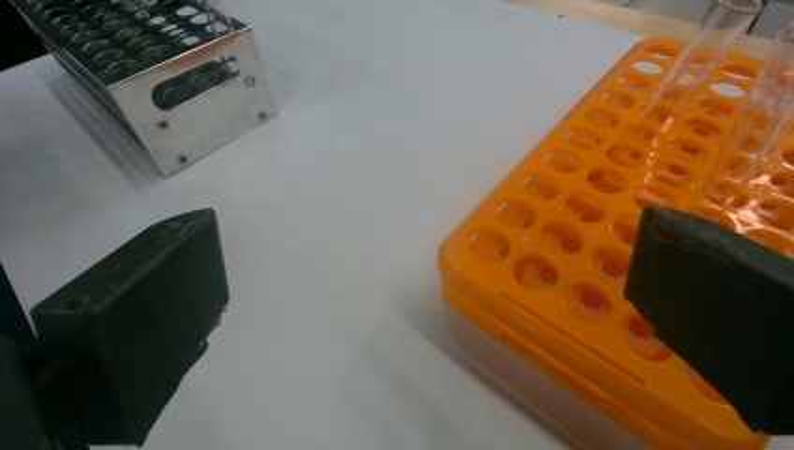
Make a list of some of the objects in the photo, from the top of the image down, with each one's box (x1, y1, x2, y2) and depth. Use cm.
metal test tube rack: [11, 0, 277, 176], 27.6 cm
orange test tube rack: [438, 38, 794, 448], 17.1 cm

